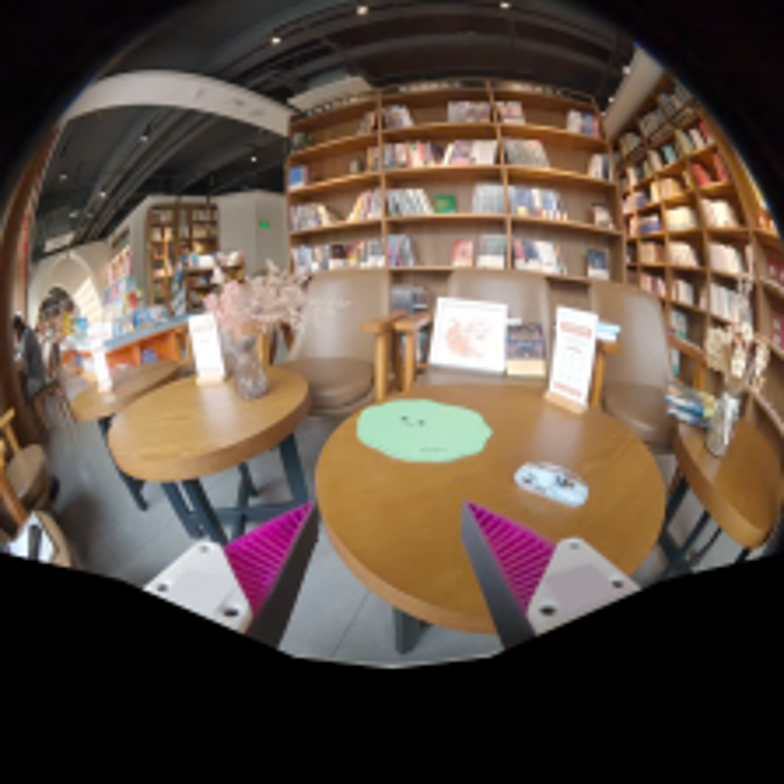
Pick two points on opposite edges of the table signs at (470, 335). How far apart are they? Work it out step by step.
Physical size ≈ 30.0 cm
Opposite edges: (431, 331), (504, 339)
Apparent size = √((504 - 431)² + (339 - 331)²) = 73 px
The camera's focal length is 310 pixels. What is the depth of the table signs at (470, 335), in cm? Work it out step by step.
Distance from the camera = focal length × physical size / apparent size = 310 × 30.0 / 73 = 127.4 cm
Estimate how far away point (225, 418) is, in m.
0.620
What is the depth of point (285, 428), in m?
0.619
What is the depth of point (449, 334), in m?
1.222
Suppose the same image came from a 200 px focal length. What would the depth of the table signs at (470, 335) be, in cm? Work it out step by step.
Distance from the camera = focal length × physical size / apparent size = 200 × 30.0 / 73 = 82.2 cm
